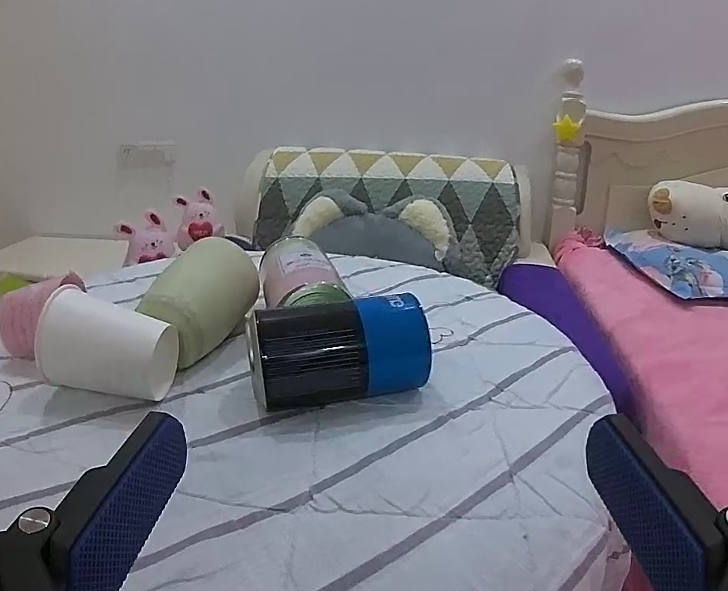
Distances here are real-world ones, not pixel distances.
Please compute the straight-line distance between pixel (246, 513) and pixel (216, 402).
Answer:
Around 10.5 centimeters.
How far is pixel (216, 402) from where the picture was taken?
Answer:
Pixel (216, 402) sits about 30.3 centimeters away.
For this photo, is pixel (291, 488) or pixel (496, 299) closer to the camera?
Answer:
Pixel (291, 488) is in front.
